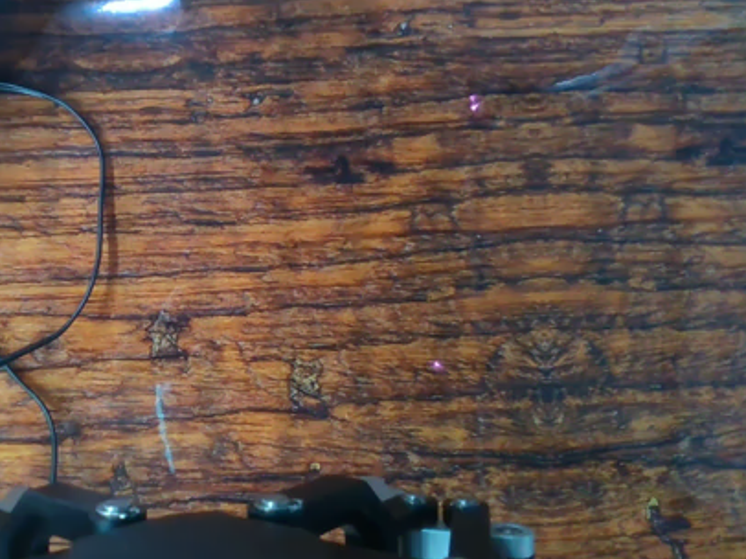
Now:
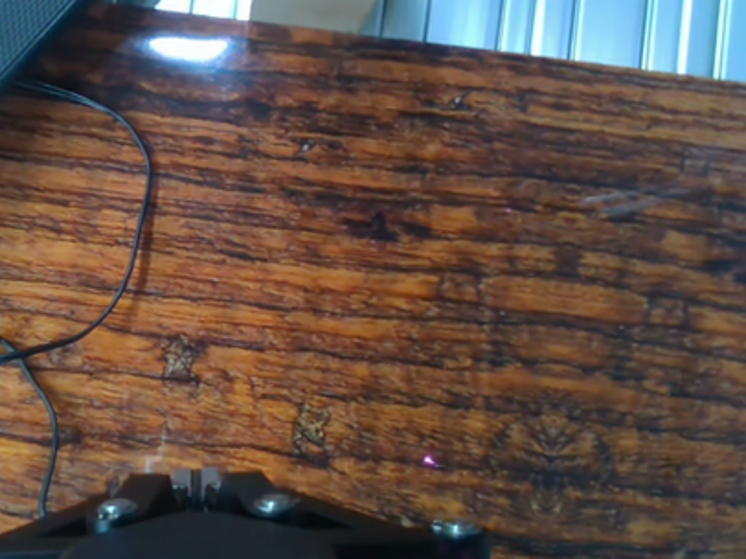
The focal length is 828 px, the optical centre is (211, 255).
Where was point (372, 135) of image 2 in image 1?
[321, 77]
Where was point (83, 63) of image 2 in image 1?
[13, 50]
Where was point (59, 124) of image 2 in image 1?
[0, 118]
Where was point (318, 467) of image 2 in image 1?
[319, 419]
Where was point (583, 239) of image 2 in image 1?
[550, 148]
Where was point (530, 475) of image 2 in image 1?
[527, 391]
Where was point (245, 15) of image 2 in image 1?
out of view
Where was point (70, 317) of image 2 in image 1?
[47, 313]
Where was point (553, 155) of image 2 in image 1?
[509, 66]
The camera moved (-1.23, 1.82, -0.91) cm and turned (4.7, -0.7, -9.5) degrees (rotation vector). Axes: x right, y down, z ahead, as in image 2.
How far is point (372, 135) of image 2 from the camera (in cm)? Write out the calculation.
Match in image 1: (321, 77)
Lens distortion: small
With the camera's turn undone = (321, 77) rotated by (-4.7, 0.7, 9.5) degrees = (352, 167)
Shift in y = 167 - 135 = 32 px
Pixels from centre = 167 - 255 = -88 px
Depth = (focal length * move down - pixels from centre * move ahead) / shift = (828 * 1.82 - (-88) * (-0.91)) / 32 = (1506.96 - 80.08) / 32 = 1426.88 / 32 = 44.6 cm
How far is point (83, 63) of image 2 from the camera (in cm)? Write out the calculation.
Match in image 1: (13, 50)
Lens distortion: small
With the camera's turn undone = (13, 50) rotated by (-4.7, 0.7, 9.5) degrees = (57, 93)
Shift in y = 93 - 63 = 30 px
Pixels from centre = 93 - 255 = -162 px
Depth = (focal length * move down - pixels from centre * move ahead) / shift = (828 * 1.82 - (-162) * (-0.91)) / 30 = (1506.96 - 147.42) / 30 = 1359.54 / 30 = 45.3 cm
